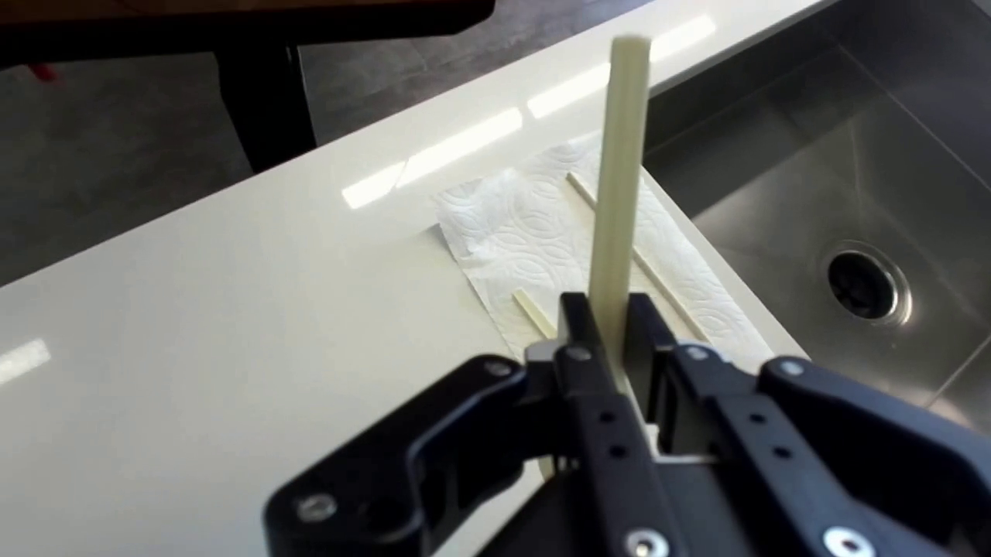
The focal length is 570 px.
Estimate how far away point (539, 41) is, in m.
1.690
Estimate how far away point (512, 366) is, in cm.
12.1
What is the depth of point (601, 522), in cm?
7.2
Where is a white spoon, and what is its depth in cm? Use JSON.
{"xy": [618, 190], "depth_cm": 15.1}
